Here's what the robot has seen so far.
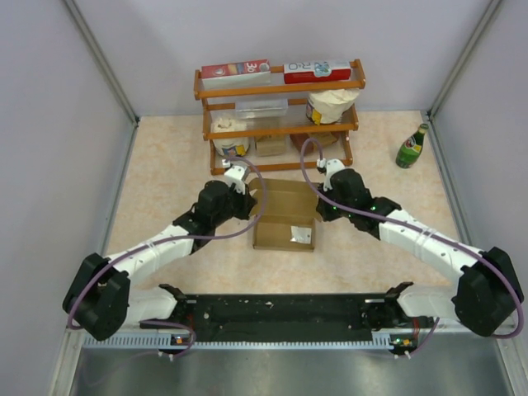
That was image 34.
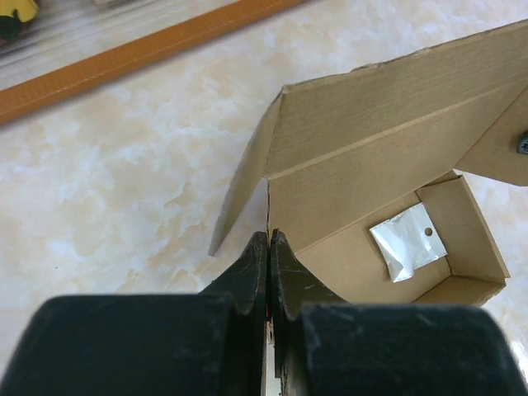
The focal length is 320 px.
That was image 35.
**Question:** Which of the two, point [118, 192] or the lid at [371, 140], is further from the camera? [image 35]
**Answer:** Point [118, 192] lies farther out.

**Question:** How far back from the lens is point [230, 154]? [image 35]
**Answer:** 0.280 m from the camera.

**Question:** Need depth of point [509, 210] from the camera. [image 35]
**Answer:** Close to 0.329 m.

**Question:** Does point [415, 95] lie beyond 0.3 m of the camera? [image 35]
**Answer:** no

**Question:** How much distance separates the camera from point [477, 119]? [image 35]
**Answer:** That's 0.190 m.

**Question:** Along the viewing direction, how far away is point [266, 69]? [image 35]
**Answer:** 0.308 m or so.

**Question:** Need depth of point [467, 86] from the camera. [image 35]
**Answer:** That's 0.151 m.

